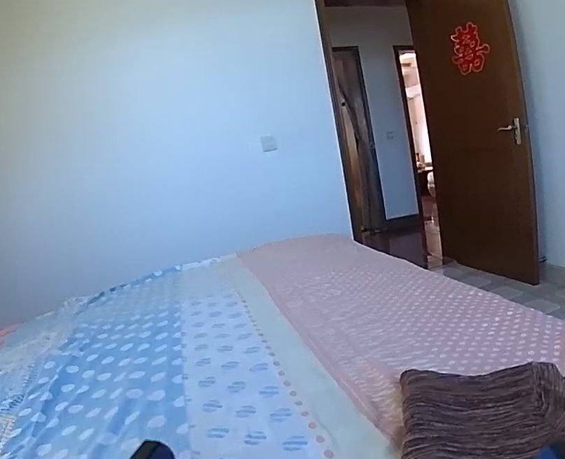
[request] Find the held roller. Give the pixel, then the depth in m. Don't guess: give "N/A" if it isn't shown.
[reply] N/A
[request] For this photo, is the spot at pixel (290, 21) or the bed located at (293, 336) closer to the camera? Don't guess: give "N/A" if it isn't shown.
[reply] The bed located at (293, 336).
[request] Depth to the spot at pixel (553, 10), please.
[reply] Roughly 1.76 metres.
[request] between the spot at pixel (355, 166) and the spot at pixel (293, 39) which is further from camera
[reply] The spot at pixel (355, 166).
